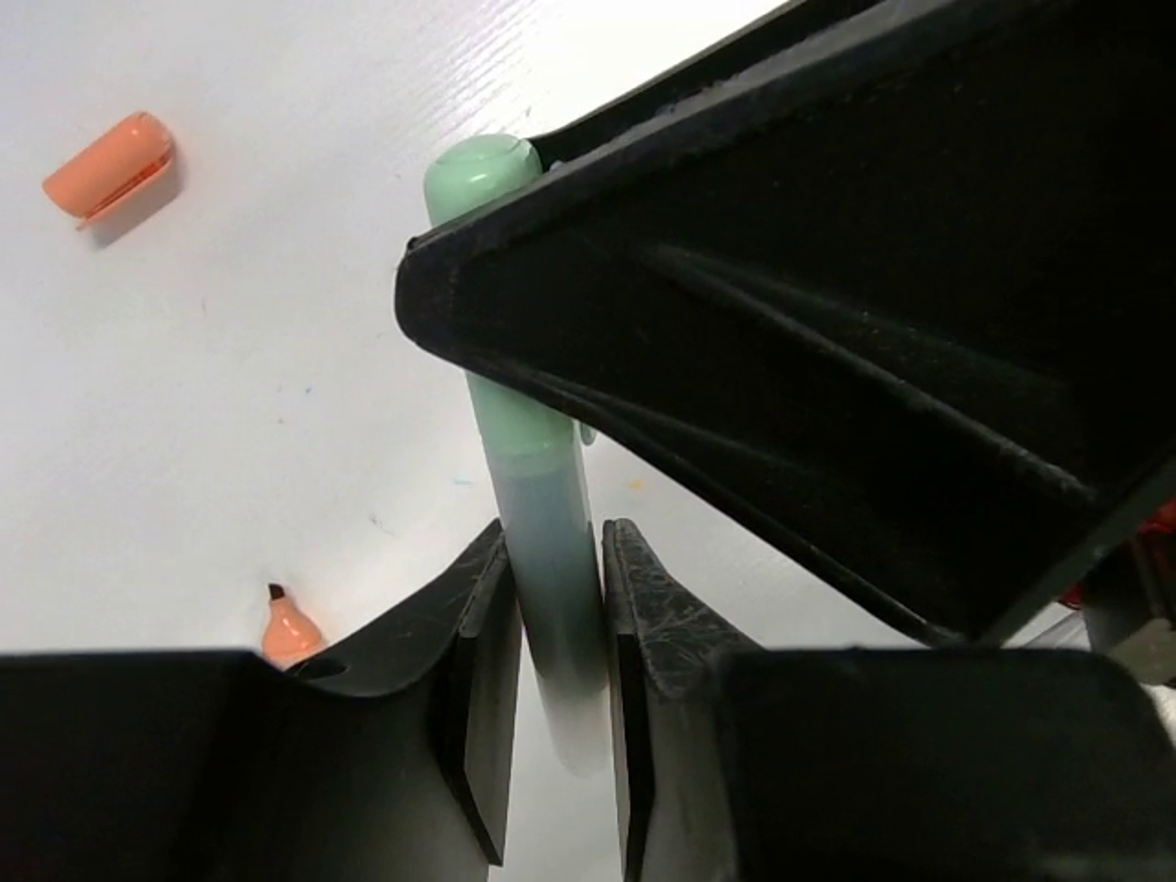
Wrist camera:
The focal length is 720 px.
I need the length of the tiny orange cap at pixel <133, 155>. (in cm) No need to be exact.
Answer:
I make the tiny orange cap at pixel <133, 155> about 4 centimetres.
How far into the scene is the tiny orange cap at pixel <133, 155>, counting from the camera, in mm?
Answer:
Around 233 millimetres.
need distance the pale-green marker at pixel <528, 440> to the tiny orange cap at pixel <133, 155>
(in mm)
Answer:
Best guess: 214 millimetres.
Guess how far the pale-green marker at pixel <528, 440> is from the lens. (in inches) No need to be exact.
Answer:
I'd say 4 inches.
